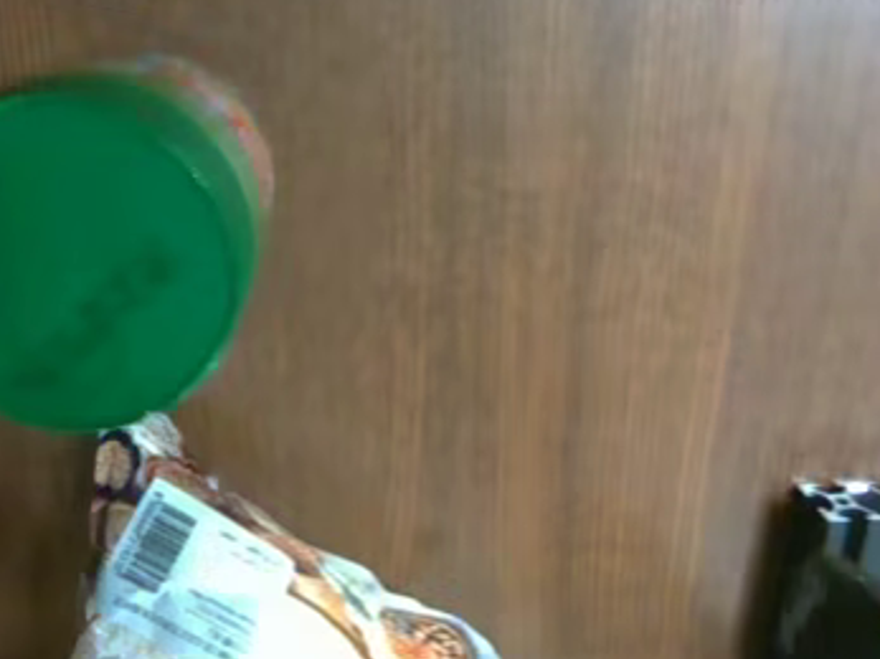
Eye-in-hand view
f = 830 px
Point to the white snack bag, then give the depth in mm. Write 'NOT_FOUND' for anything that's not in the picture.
(244, 629), 232 millimeters

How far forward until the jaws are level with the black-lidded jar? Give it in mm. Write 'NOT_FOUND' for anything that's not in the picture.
NOT_FOUND

